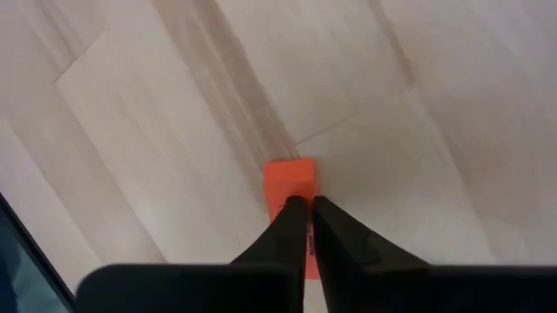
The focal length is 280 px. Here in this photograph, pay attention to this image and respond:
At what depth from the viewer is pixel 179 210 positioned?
12.7 cm

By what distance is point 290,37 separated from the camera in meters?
0.095

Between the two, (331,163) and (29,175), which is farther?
(29,175)

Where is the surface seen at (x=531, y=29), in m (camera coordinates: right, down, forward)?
(0.071, -0.036, 0.078)

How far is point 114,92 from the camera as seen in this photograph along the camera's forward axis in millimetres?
118

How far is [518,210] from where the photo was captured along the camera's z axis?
0.303ft

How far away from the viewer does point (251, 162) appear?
112 mm

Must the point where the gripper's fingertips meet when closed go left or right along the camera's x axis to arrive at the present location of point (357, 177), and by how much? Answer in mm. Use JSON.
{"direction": "right", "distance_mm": 18}

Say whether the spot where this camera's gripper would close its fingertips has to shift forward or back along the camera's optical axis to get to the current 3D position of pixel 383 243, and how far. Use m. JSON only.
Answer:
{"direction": "back", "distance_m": 0.042}

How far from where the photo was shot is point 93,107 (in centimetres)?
12.3

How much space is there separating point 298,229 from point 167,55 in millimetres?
83

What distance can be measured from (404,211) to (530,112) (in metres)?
0.049

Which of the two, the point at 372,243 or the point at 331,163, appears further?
the point at 331,163

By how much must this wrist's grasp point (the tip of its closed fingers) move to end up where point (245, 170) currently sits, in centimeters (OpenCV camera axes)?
(-2.4, -1.3, 0.4)

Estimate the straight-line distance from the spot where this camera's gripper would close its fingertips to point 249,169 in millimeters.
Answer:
27

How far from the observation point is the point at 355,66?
0.092 m

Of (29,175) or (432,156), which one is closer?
(432,156)

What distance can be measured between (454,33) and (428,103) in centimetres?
2.1

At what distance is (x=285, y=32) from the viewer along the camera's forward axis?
0.310 ft

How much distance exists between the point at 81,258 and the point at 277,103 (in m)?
0.143

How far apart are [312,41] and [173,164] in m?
0.076

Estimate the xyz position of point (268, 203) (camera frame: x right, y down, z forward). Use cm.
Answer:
(-0.4, 1.7, 10.7)

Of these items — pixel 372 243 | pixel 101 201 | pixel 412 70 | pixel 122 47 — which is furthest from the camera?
pixel 101 201

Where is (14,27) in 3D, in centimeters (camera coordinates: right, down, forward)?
(-11.5, -5.7, 12.1)

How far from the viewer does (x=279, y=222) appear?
0.259 ft

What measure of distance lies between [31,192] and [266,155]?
13.6 centimetres

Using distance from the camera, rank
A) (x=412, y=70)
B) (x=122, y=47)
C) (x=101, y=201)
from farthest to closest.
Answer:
1. (x=101, y=201)
2. (x=122, y=47)
3. (x=412, y=70)
